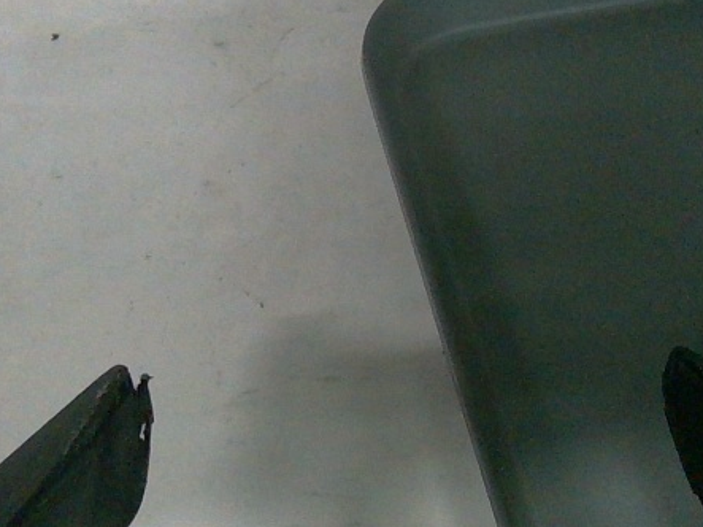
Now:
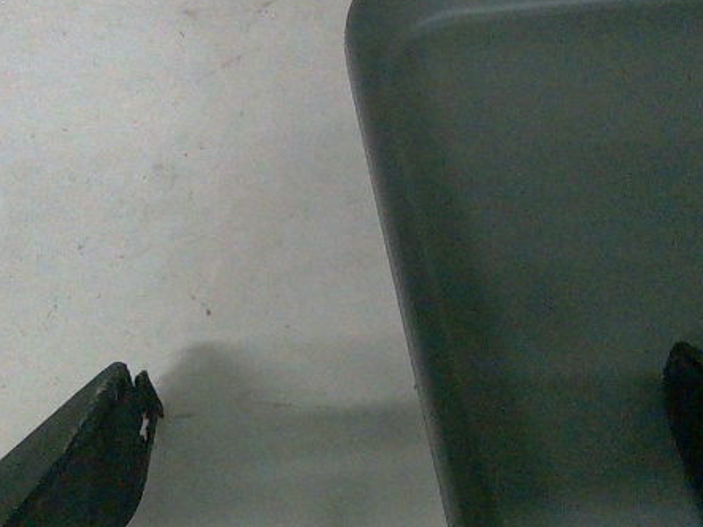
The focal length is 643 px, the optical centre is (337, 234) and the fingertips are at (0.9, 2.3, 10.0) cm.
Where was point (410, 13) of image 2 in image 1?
[418, 33]
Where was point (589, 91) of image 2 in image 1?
[581, 94]
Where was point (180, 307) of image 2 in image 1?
[237, 302]
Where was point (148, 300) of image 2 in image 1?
[209, 298]
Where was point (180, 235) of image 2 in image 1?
[231, 241]
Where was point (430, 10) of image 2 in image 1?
[436, 29]
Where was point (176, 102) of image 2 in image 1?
[217, 125]
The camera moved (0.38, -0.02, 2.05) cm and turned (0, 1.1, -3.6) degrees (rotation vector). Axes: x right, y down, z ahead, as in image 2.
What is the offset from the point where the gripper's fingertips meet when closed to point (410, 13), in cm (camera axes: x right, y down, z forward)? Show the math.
Match in image 1: (418, 33)
Lens distortion: small
Without the rotation = (418, 33) rotated by (0, -1.1, 3.6) degrees = (418, 39)
Parallax in y = 39 − 13 = 26 px
Pixels from centre = 39 − 234 = -195 px
Depth = (focal length × move down − pixels from centre × move ahead) ÷ parallax = (643 × (-0.02) − (-195) × 2.05) ÷ 26 = (-12.86 − (-399.75)) ÷ 26 = 386.89 ÷ 26 = 14.9 cm
Right of the camera = (x − centre x) × depth ÷ focal length = (410 − 337) × 14.9 ÷ 643 = 1.7 cm
Down from the camera = (y − centre y) × depth ÷ focal length = (13 − 234) × 14.9 ÷ 643 = -5.1 cm
Offset = (right, down, depth) − fingertips = (1.7, -5.1, 14.9) − (0.9, 2.3, 10.0) = (0.8, -7.4, 4.9) cm
Between the fingers? no
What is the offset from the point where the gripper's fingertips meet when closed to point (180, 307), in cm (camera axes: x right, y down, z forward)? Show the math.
Match in image 1: (237, 302)
Lens distortion: small
Without the rotation = (237, 302) rotated by (0, -1.1, 3.6) degrees = (220, 295)
Parallax in x = 220 − 180 = 40 px
Pixels from centre = 220 − 337 = -117 px
Depth = (focal length × move right − pixels from centre × move ahead) ÷ parallax = (643 × 0.38 − (-117) × 2.05) ÷ 40 = (244.34 − (-239.85)) ÷ 40 = 484.19 ÷ 40 = 12.1 cm
Right of the camera = (x − centre x) × depth ÷ focal length = (180 − 337) × 12.1 ÷ 643 = -3.0 cm
Down from the camera = (y − centre y) × depth ÷ focal length = (307 − 234) × 12.1 ÷ 643 = 1.4 cm
Offset = (right, down, depth) − fingertips = (-3.0, 1.4, 12.1) − (0.9, 2.3, 10.0) = (-3.9, -0.9, 2.1) cm
Between the fingers? no
